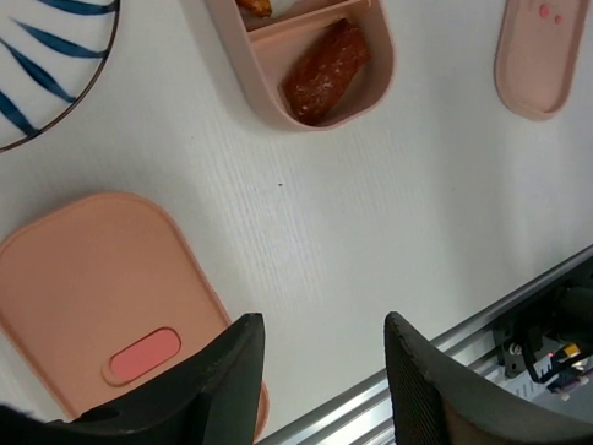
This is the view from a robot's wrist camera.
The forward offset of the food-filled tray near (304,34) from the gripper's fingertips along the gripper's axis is 25.3 centimeters.
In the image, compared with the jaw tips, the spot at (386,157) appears higher.
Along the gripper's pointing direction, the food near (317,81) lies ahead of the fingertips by 22.5 centimeters.
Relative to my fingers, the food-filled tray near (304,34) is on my left.
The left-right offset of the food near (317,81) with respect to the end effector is 0.3 centimeters to the left.
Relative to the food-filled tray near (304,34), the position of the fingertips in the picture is lower.
